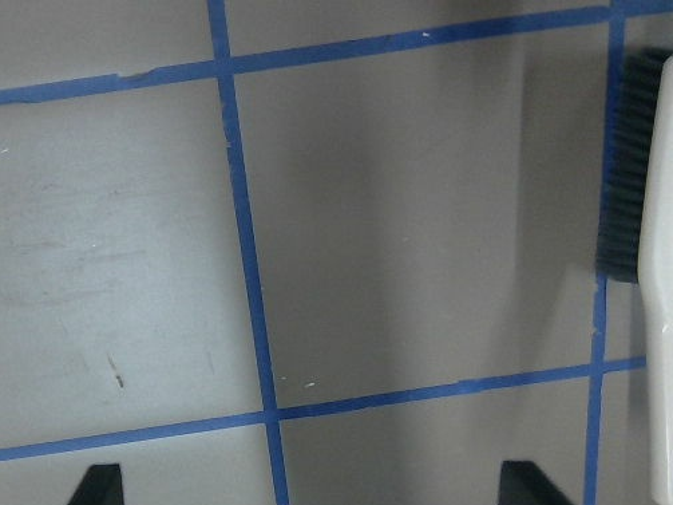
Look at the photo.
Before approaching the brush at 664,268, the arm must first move twenty-two centimetres to the right and two centimetres up.
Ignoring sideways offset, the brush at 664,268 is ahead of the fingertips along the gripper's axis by twenty-three centimetres.
